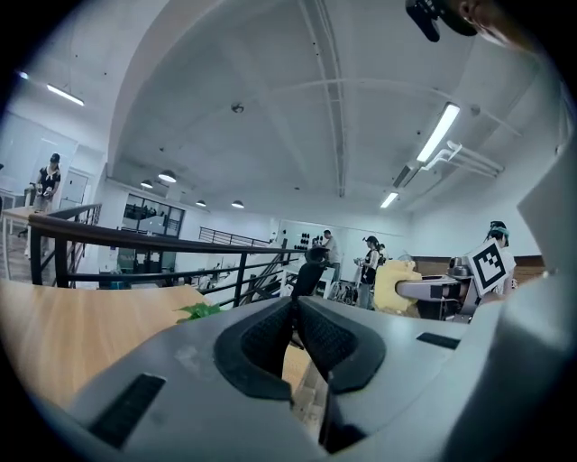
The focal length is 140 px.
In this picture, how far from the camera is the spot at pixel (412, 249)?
Close to 406.9cm.
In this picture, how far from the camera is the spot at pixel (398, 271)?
Close to 19.0cm.
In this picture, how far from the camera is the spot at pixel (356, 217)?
Close to 518.1cm.
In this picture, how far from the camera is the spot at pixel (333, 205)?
Close to 545.9cm.
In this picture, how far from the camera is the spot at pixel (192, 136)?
Close to 288.6cm.
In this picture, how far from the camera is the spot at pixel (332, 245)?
Close to 366.1cm.
